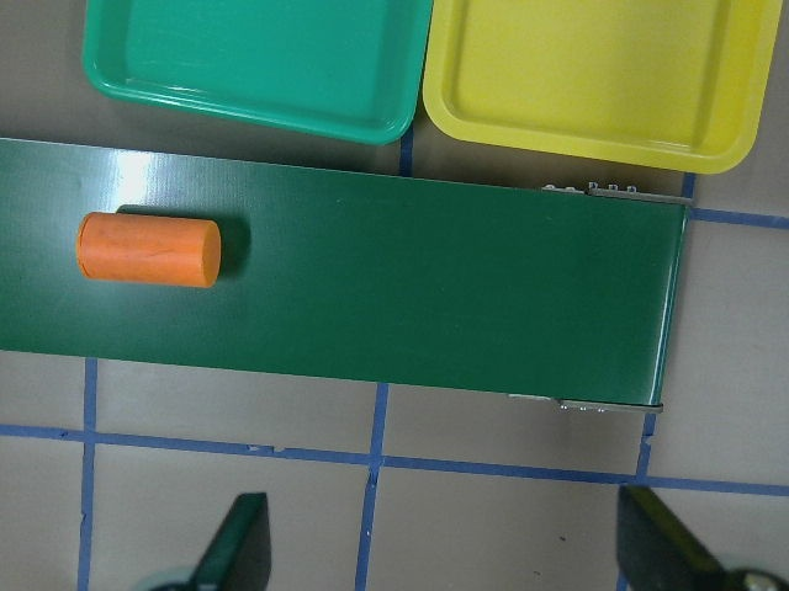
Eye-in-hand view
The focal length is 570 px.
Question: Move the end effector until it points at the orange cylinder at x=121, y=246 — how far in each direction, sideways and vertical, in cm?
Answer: 19.4 cm to the left, then 6.5 cm up

